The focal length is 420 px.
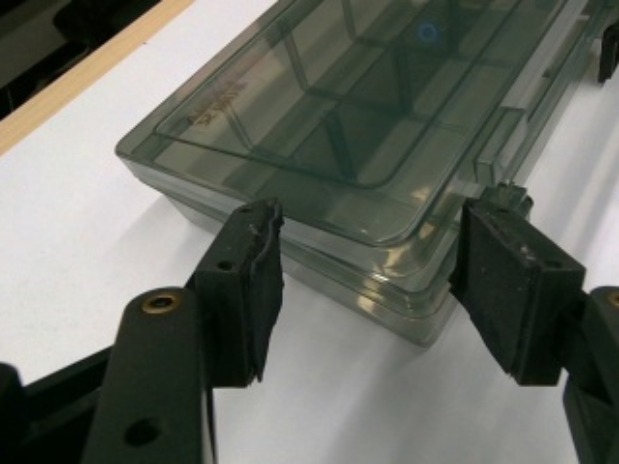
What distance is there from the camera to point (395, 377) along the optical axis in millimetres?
131

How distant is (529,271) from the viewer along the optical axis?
0.071 meters

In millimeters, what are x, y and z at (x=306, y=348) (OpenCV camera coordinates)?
(-1, 40, 146)

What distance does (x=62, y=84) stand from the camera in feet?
1.230

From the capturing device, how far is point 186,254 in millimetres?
189

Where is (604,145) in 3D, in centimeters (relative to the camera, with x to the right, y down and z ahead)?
(11.7, -3.4, 15.6)

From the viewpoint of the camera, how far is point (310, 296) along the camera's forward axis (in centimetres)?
15.7

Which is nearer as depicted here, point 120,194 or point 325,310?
point 325,310

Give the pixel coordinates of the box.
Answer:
(339, 124)

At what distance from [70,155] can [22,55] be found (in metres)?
1.390

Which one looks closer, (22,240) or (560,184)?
(560,184)

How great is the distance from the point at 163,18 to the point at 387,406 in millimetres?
405

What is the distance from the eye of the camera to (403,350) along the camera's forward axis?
0.135 metres

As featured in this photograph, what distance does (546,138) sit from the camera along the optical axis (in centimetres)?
15.8

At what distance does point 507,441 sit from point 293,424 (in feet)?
0.208

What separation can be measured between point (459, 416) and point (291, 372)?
55 millimetres

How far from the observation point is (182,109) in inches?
7.13

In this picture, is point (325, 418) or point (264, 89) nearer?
point (325, 418)
